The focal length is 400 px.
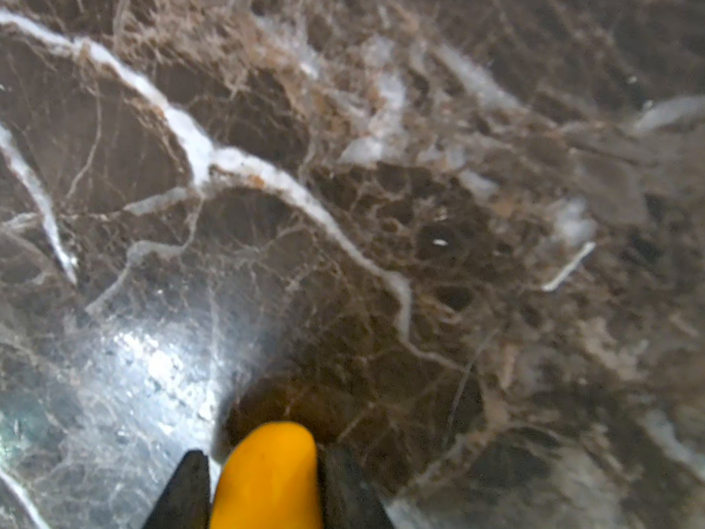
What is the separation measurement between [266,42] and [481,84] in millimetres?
47

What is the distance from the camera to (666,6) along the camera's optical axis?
0.286 ft

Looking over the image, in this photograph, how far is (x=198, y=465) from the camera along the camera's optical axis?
0.083 metres

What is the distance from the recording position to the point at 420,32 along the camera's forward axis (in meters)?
0.087

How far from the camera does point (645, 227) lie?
0.307 ft

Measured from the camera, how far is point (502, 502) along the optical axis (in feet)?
0.337

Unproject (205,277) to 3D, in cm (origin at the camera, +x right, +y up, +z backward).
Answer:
(-3.6, -0.3, -9.5)

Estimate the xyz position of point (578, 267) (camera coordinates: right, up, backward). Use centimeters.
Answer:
(4.5, 0.0, -9.5)

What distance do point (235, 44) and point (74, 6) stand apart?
4.3 cm

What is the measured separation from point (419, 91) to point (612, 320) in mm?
59

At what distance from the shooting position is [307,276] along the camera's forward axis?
0.095 m

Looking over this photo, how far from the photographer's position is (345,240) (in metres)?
0.093

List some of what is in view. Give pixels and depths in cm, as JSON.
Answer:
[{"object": "yellow-orange kumquat", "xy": [265, 511], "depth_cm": 8.1}]

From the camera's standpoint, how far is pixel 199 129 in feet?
0.293
